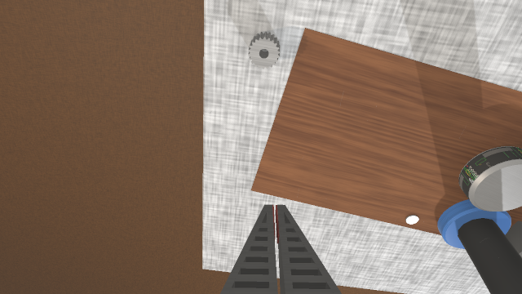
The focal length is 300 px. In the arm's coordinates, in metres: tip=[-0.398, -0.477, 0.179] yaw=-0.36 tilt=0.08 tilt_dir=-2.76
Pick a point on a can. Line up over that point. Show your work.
Can: at (494, 179)
Spot straight below the gripper: (279, 54)
Offset right in the image ~ 0.265 m
Offset up in the image ~ -0.127 m
Image right, in the arm's axes = (cos(yaw), sin(yaw)) = (cos(-0.36), sin(-0.36)) = (0.936, -0.352)
Image up, in the arm's axes = (-sin(yaw), cos(yaw)) = (0.352, 0.936)
Move = offset right * image right + offset up * image up = 0.265 * (0.936, -0.352) + (-0.127) * (0.352, 0.936) = (0.203, -0.212) m
New position = tip + move = (-0.398, -0.477) + (0.203, -0.212) = (-0.195, -0.689) m
Length of the move = sqrt(0.203**2 + (-0.212)**2) = 0.294 m
Lined up before moving (within 0.02 m)? 0.294 >= 0.02, so no
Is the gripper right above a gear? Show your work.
Gear: at (263, 55)
Spot straight below the gripper: (279, 54)
Offset right in the image ~ -0.016 m
Offset up in the image ~ 0.002 m
Image right, in the arm's axes = (cos(yaw), sin(yaw)) = (cos(-0.36), sin(-0.36)) = (0.936, -0.352)
Image up, in the arm's axes = (-sin(yaw), cos(yaw)) = (0.352, 0.936)
Move = offset right * image right + offset up * image up = -0.016 * (0.936, -0.352) + 0.002 * (0.352, 0.936) = (-0.014, 0.008) m
New position = tip + move = (-0.398, -0.477) + (-0.014, 0.008) = (-0.412, -0.469) m
Length of the move = sqrt((-0.014)**2 + 0.008**2) = 0.016 m
Lined up (within 0.02 m)? 0.016 < 0.02, so yes
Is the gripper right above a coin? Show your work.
Coin: at (412, 219)
Spot straight below the gripper: (279, 54)
Offset right in the image ~ 0.213 m
Offset up in the image ~ -0.238 m
Image right, in the arm's axes = (cos(yaw), sin(yaw)) = (cos(-0.36), sin(-0.36)) = (0.936, -0.352)
Image up, in the arm's axes = (-sin(yaw), cos(yaw)) = (0.352, 0.936)
Move = offset right * image right + offset up * image up = 0.213 * (0.936, -0.352) + (-0.238) * (0.352, 0.936) = (0.116, -0.298) m
New position = tip + move = (-0.398, -0.477) + (0.116, -0.298) = (-0.282, -0.775) m
Length of the move = sqrt(0.116**2 + (-0.298)**2) = 0.320 m
Lined up (within 0.02 m)? 0.320 >= 0.02, so no
